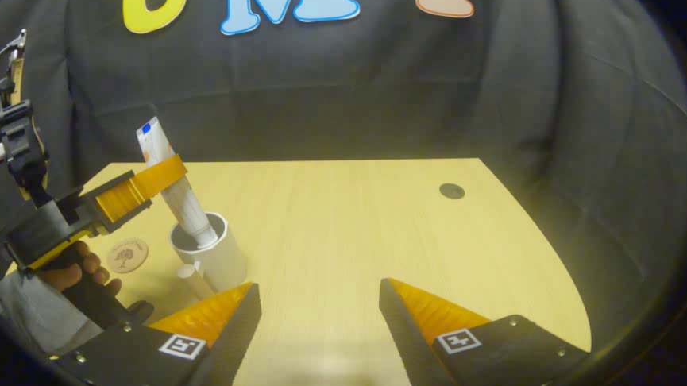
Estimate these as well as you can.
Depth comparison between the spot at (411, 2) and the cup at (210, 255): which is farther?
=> the spot at (411, 2)
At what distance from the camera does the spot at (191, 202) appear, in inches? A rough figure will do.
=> 9 inches
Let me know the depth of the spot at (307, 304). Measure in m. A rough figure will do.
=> 0.30 metres
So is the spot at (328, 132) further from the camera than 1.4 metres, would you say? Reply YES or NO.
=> NO
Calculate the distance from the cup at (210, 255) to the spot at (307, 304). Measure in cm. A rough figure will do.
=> 14 centimetres
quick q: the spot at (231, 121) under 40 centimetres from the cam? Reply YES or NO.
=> NO
